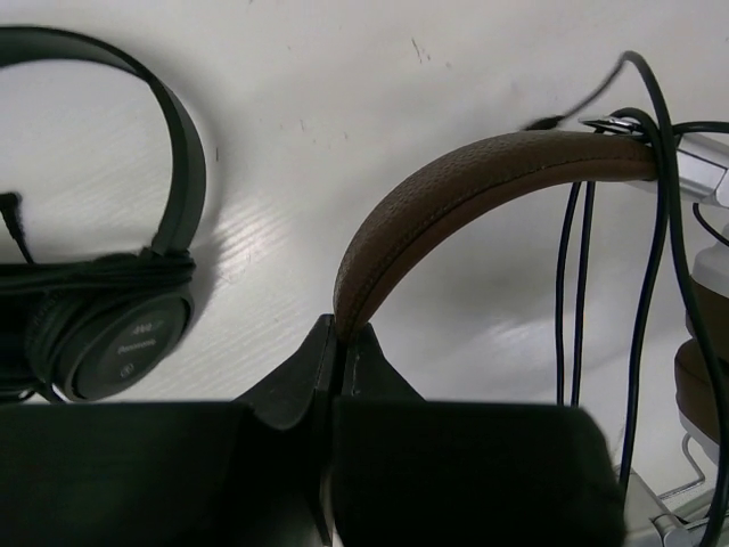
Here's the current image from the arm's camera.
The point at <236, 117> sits 0.226 meters from the camera.
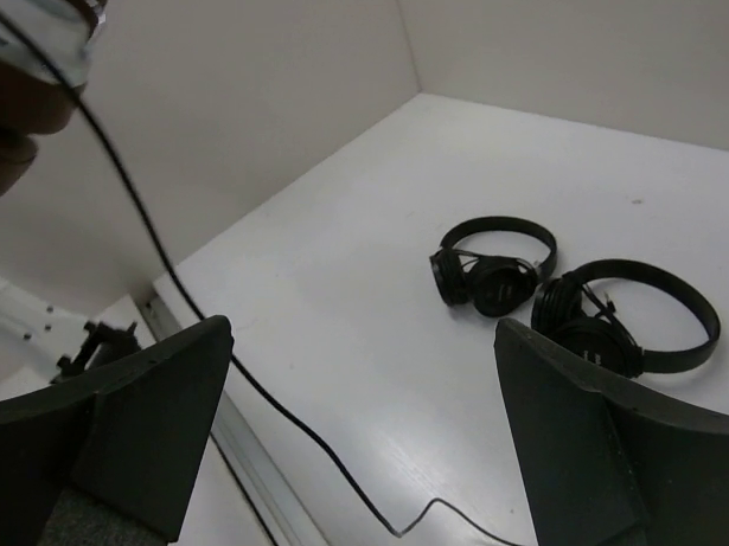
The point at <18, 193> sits 0.681 meters from the camera.
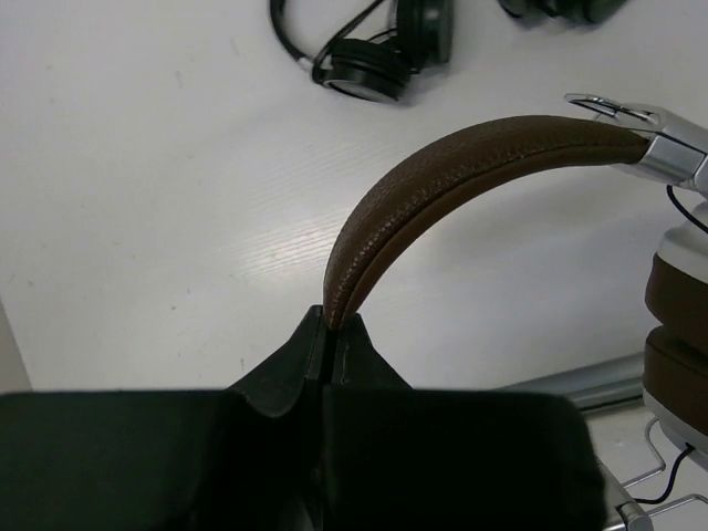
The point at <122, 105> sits 0.439 meters from the camera.
